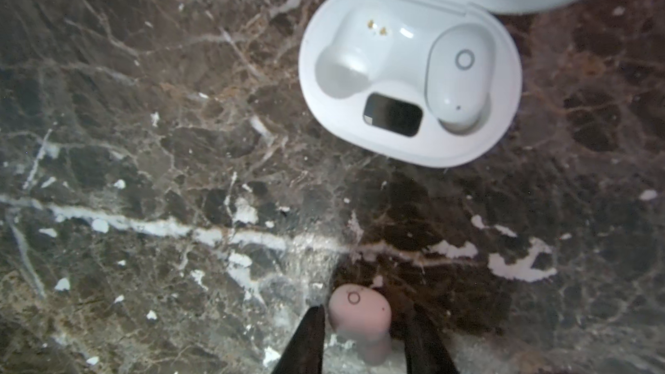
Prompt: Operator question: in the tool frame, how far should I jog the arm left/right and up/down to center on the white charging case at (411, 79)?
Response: 14 mm to the right / 73 mm up.

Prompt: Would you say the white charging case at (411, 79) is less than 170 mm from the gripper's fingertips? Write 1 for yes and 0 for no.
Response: 1

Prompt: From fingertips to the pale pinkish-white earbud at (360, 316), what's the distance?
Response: Approximately 4 mm.

